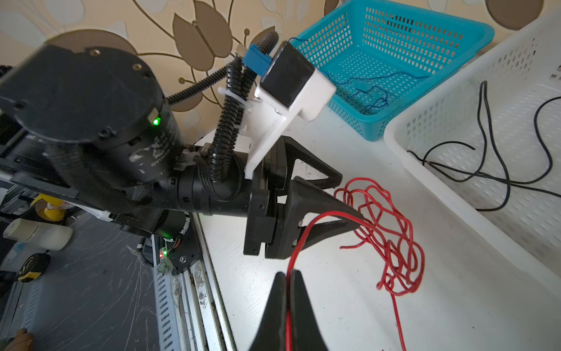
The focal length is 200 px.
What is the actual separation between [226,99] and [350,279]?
0.301m

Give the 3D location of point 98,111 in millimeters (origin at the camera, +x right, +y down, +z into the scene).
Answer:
(-88, -26, 91)

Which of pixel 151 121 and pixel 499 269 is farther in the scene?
pixel 499 269

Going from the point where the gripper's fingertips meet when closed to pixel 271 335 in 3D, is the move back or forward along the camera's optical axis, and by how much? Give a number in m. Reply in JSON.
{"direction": "back", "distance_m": 0.035}

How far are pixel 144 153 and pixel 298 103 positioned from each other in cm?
9.6

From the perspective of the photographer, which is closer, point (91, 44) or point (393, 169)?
point (393, 169)

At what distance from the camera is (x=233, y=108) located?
131 mm

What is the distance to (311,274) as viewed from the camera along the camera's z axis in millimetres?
328

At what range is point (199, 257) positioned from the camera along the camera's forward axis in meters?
0.405

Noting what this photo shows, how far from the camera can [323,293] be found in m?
0.309

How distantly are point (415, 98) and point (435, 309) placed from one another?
0.911 feet

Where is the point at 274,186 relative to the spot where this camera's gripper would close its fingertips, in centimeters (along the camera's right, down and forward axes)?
(-1.0, -3.8, 7.6)

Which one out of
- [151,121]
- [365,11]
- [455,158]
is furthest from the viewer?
[365,11]

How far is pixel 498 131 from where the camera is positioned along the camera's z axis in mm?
330

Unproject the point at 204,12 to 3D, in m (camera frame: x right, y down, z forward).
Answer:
(-0.213, -0.376, 0.499)

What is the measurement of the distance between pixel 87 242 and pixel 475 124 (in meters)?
0.956

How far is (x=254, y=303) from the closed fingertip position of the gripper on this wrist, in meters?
0.296

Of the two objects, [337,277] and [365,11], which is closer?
[337,277]

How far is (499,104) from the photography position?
344mm

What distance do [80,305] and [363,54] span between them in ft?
2.996

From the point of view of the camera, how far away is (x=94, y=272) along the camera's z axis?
48.5 centimetres

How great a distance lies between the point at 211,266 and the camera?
39.9 centimetres

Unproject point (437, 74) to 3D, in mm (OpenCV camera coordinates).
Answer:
(236, -142, 308)

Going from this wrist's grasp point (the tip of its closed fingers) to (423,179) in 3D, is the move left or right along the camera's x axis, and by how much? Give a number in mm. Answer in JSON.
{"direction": "right", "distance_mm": 168}

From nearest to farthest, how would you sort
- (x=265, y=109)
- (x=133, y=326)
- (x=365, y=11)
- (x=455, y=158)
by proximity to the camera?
(x=265, y=109), (x=455, y=158), (x=133, y=326), (x=365, y=11)

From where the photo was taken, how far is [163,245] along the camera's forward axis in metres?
0.430

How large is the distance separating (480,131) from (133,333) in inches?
28.54
